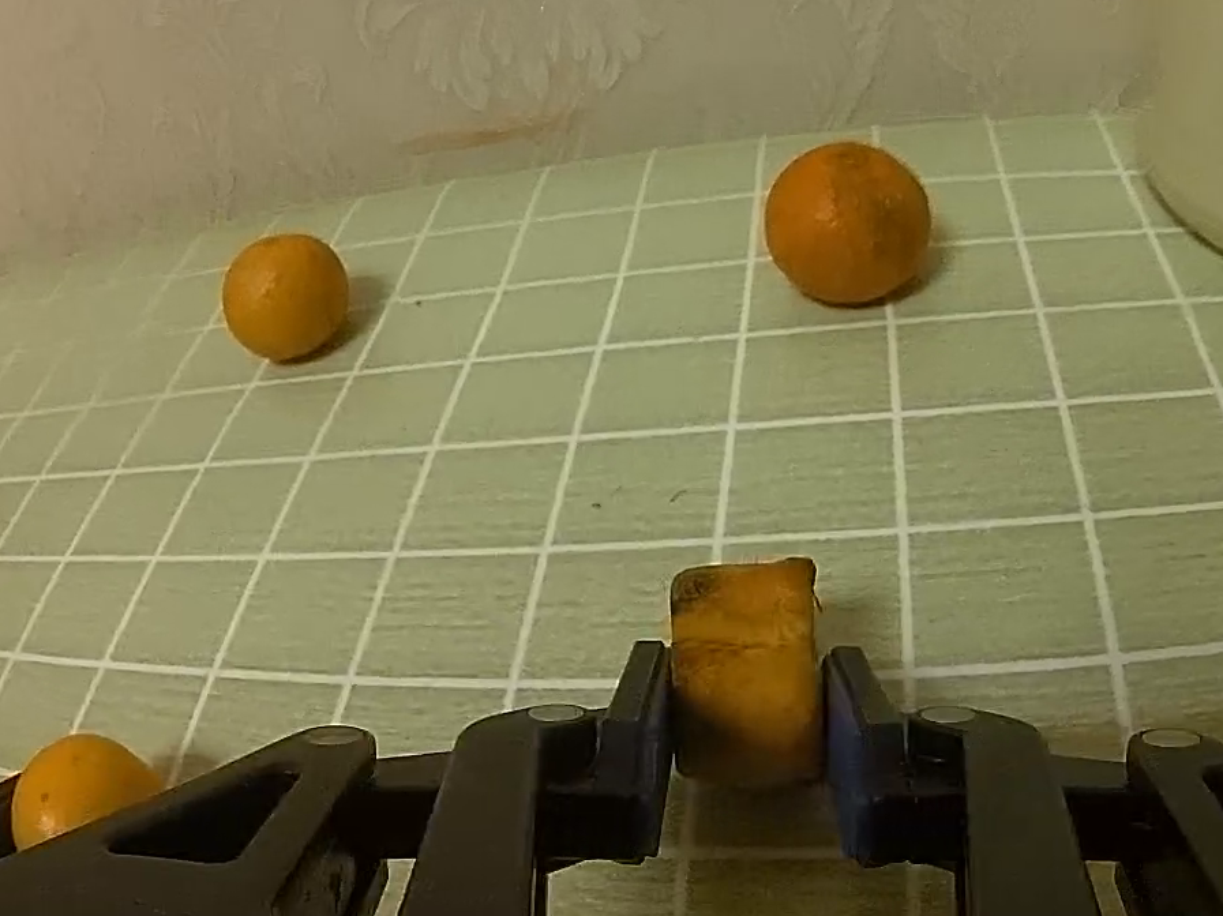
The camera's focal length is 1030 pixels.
1. How big is the small squashed orange fruit along its longest side?
roughly 1.2 inches
2. From the camera, how far is the small squashed orange fruit?
roughly 4.9 inches
3. how wide would u say the small squashed orange fruit is
roughly 0.7 inches
